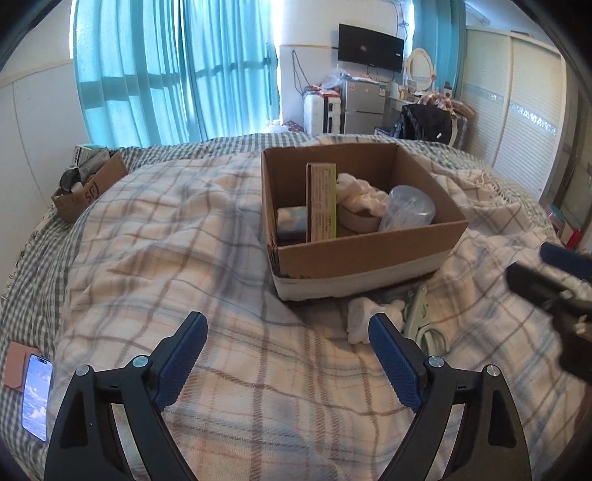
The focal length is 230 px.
Point (277, 347) lies at roughly 7.4 inches from the camera.
Point (382, 163) lies at roughly 12.8 inches from the camera.
Point (106, 303) lies at roughly 7.0 inches from the camera.
Point (184, 363) lies at roughly 3.1 inches from the camera.
